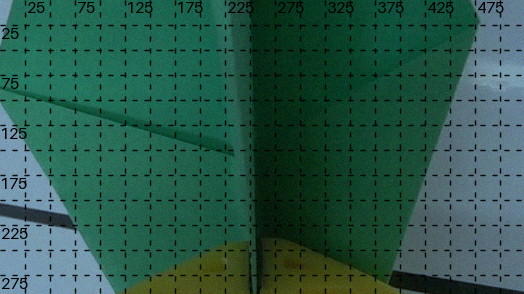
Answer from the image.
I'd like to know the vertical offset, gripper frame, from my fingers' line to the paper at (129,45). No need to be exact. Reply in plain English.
4 cm up in the tool frame.
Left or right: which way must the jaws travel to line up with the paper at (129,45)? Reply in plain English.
From what I can see, left.
